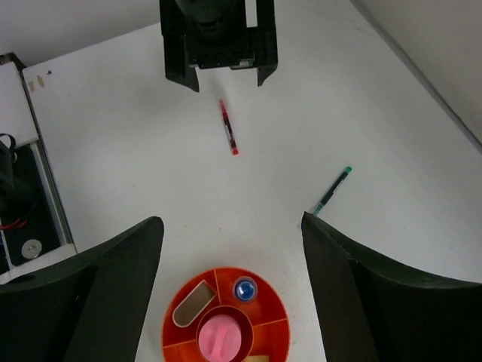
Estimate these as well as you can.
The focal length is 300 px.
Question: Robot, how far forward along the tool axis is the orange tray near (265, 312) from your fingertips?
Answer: 1.2 inches

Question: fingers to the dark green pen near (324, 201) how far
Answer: 14.5 inches

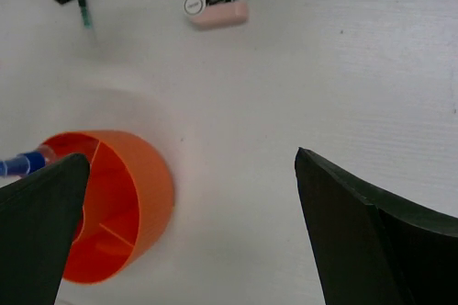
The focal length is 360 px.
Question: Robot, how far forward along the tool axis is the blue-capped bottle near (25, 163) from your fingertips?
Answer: 3.5 inches

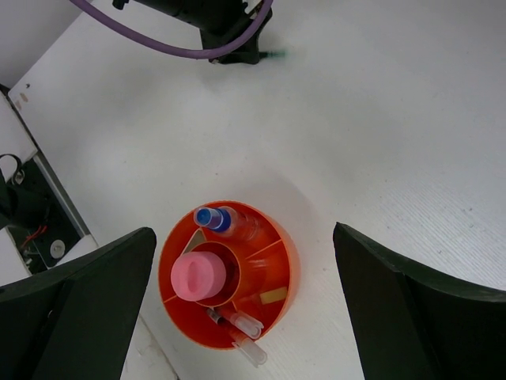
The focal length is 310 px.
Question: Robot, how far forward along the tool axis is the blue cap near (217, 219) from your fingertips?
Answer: 3.1 inches

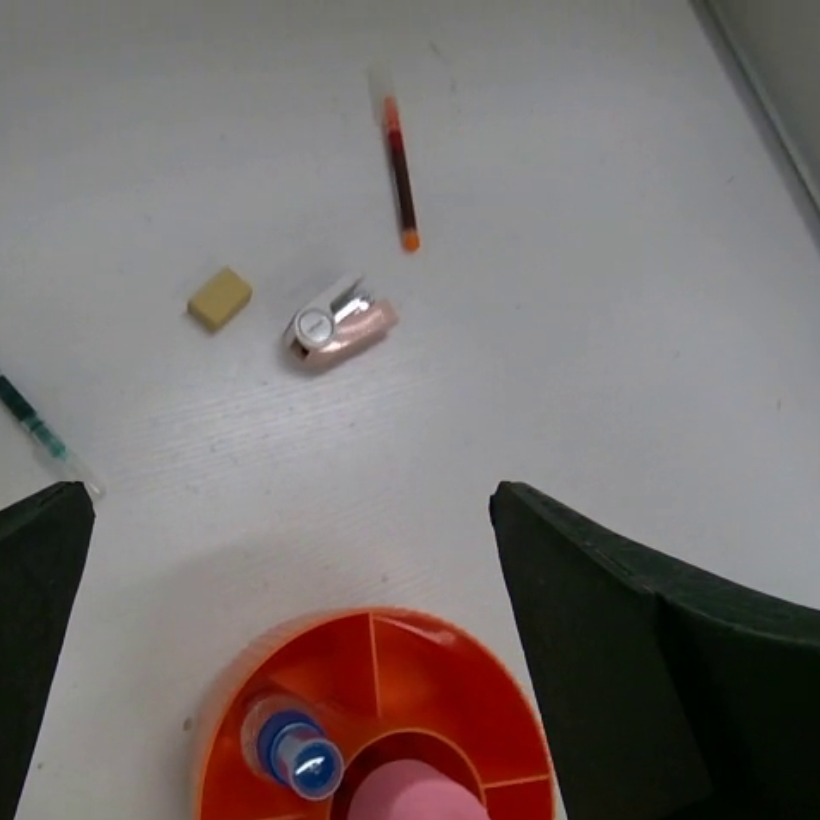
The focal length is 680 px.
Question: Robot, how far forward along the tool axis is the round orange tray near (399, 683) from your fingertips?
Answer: 1.2 inches

